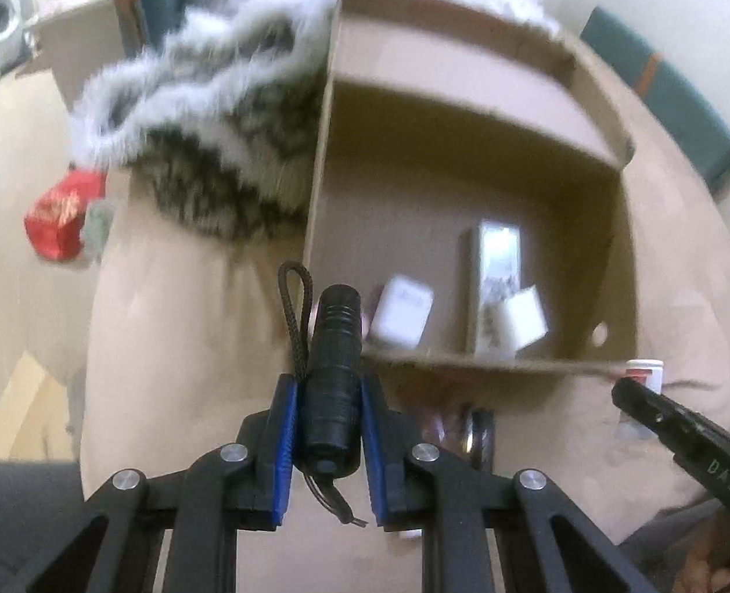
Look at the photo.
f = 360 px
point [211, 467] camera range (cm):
6.9
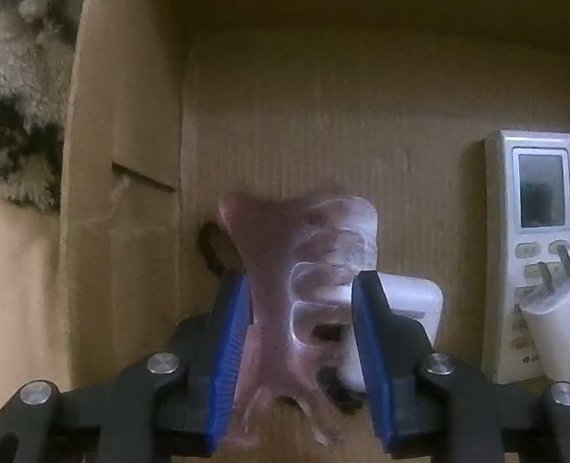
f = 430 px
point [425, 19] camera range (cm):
17.4
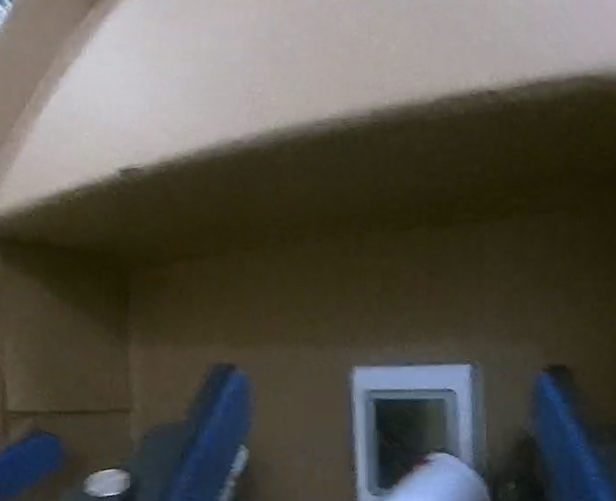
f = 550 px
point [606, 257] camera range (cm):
17.0
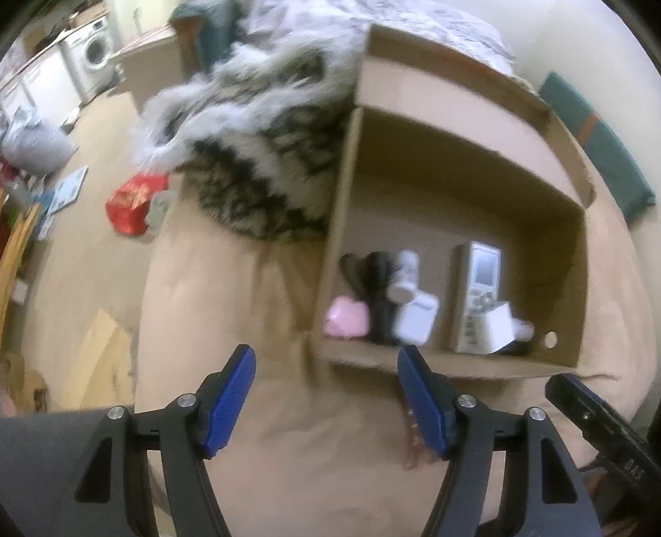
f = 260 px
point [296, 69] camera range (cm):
21.9
